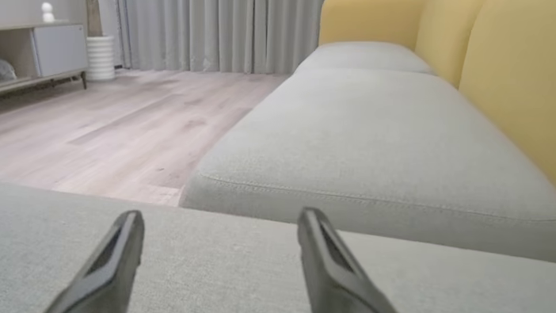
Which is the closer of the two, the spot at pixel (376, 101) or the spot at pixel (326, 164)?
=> the spot at pixel (326, 164)
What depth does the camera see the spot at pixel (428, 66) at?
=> 68.6 in
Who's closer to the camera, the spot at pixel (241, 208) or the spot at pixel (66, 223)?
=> the spot at pixel (66, 223)
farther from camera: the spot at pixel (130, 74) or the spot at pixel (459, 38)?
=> the spot at pixel (130, 74)
